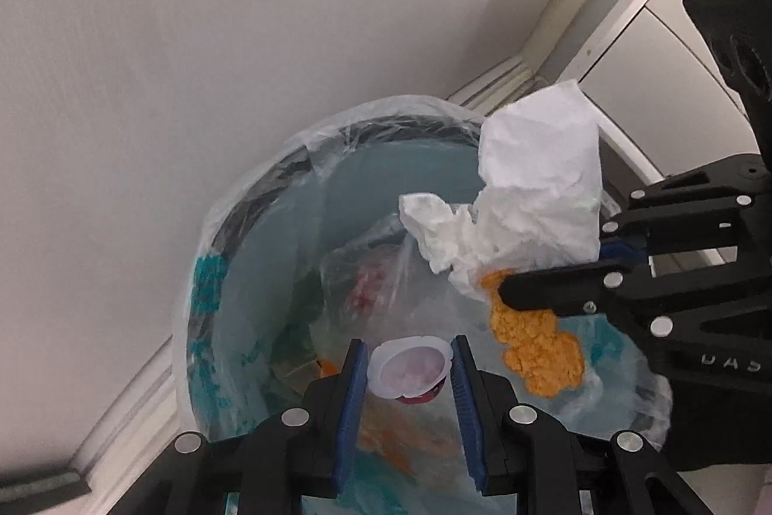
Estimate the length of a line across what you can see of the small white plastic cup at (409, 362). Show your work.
Physical size ~ 2.4 cm
Endpoints: (409, 336), (409, 401)
Size in pixels = 401 - 336 = 65 px
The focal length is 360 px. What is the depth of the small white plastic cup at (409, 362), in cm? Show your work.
Distance = focal length * physical size / size in pixels = 360 * 2.4 / 65 = 13.3 cm
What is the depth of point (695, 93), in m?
0.209
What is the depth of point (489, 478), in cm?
6.4
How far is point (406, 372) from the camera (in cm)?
12.8
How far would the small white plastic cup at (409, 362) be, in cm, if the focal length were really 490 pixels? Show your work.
Distance = focal length * physical size / size in pixels = 490 * 2.4 / 65 = 18.1 cm
